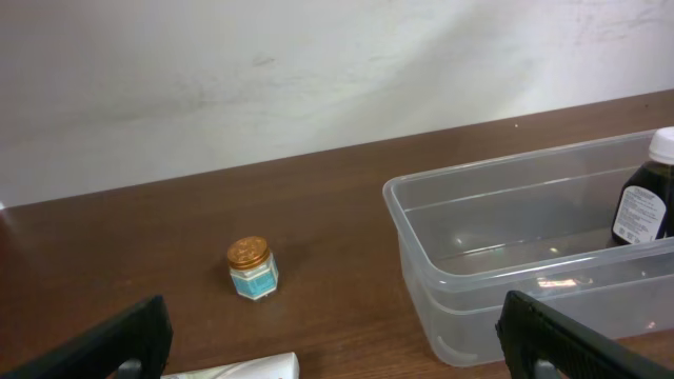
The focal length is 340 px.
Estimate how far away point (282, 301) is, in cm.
32.8
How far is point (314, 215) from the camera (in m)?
0.45
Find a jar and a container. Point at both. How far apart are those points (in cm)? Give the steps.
Jar: at (253, 270), depth: about 31.4 cm
Container: at (495, 227), depth: about 33.7 cm
Gap in the image plane: about 23.7 cm
Depth gap = 33.7 - 31.4 = 2.3 cm
Total distance = sqrt(gap in the image plane^2 + depth gap^2) = sqrt(23.7^2 + 2.3^2) = 23.8 cm
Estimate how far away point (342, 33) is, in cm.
53.6
